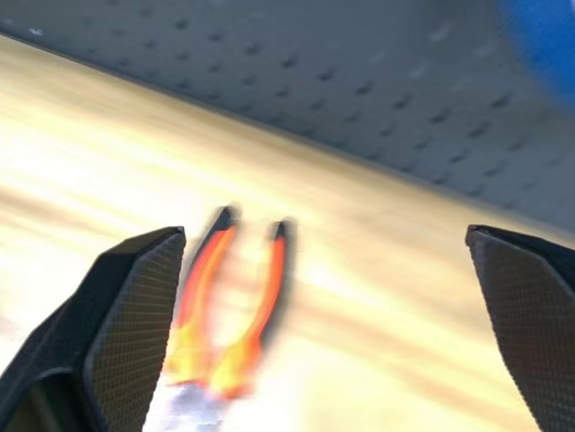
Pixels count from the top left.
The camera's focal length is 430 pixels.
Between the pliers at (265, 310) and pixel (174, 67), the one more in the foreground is the pliers at (265, 310).
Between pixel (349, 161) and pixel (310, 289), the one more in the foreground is pixel (310, 289).
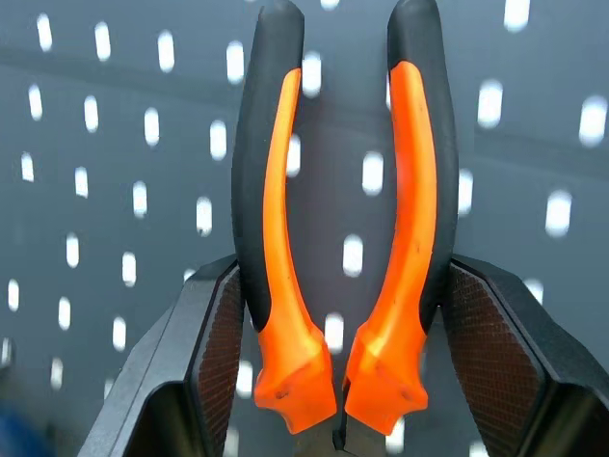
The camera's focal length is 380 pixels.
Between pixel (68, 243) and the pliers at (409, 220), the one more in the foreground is the pliers at (409, 220).
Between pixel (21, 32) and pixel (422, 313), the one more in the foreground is pixel (422, 313).
